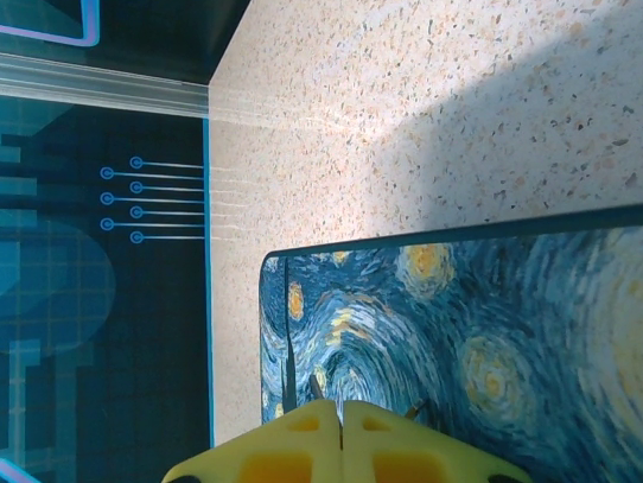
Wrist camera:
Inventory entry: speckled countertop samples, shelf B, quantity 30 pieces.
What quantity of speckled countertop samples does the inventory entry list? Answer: 30 pieces
Of the two, the point at (599, 391) and the point at (233, 296), which is closest to the camera? Answer: The point at (599, 391)
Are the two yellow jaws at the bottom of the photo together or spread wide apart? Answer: The two yellow jaws are together.
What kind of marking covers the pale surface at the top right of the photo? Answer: Speckles
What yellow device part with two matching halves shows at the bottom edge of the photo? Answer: Gripper
